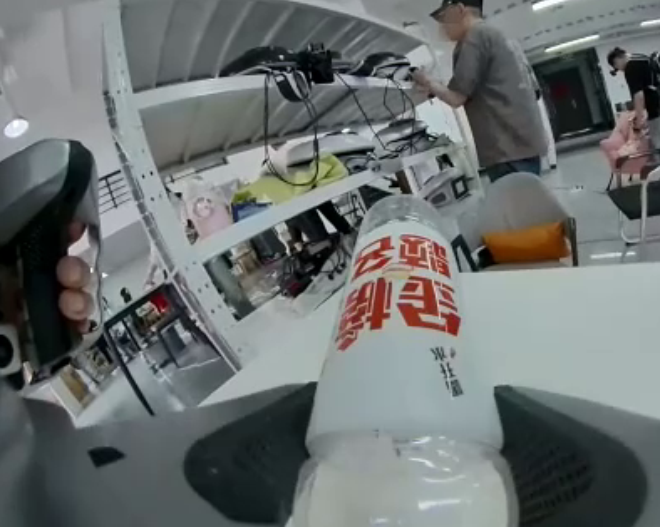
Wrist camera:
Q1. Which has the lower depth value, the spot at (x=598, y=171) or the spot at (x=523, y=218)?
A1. the spot at (x=523, y=218)

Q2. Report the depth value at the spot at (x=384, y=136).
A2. I'd say 1.53 meters.

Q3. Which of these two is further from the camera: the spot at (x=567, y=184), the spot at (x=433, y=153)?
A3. The spot at (x=567, y=184) is deeper.

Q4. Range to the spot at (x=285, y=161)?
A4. I'd say 1.16 meters.

